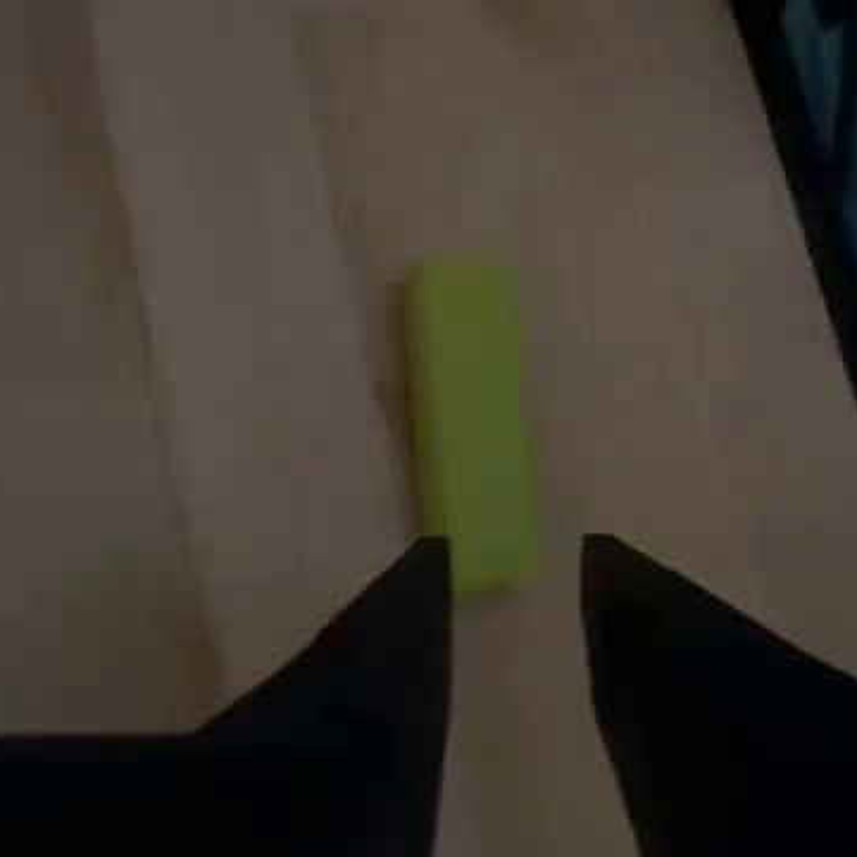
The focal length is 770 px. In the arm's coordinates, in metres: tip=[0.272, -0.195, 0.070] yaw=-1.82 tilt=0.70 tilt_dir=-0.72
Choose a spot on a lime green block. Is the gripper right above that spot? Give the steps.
Lime green block: at (477, 501)
Where the gripper would land: (374, 599)
Error right in the picture: about 0.019 m
Error up in the picture: about 0.021 m
Picture right, in the arm's axes = (cos(yaw), sin(yaw)) = (cos(-1.82), sin(-1.82)) = (-0.247, -0.969)
Picture up, in the arm's axes = (-sin(yaw), cos(yaw)) = (0.969, -0.247)
Move = error right * picture right + error up * picture up = 0.019 * (-0.247, -0.969) + 0.021 * (0.969, -0.247) = (0.016, -0.024) m
Goal = tip + move = (0.272, -0.195) + (0.016, -0.024) = (0.288, -0.219) m
Length of the move = sqrt(0.016^2 + (-0.024)^2) = 0.029 m
Lined up (within 0.02 m)? 0.029 >= 0.02, so no
